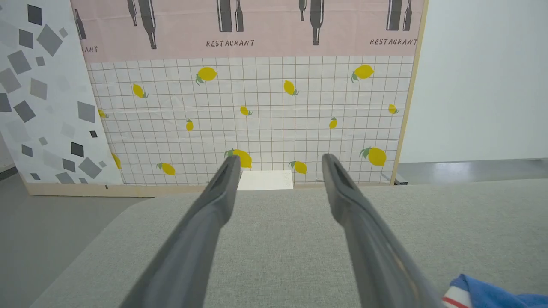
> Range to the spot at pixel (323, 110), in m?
0.838
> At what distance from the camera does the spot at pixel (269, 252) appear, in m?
0.269
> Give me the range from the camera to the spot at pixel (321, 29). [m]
0.736
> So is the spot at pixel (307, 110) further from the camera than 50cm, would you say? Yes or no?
yes
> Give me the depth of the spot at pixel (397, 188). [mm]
414
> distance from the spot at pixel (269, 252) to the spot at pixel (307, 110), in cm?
65.2
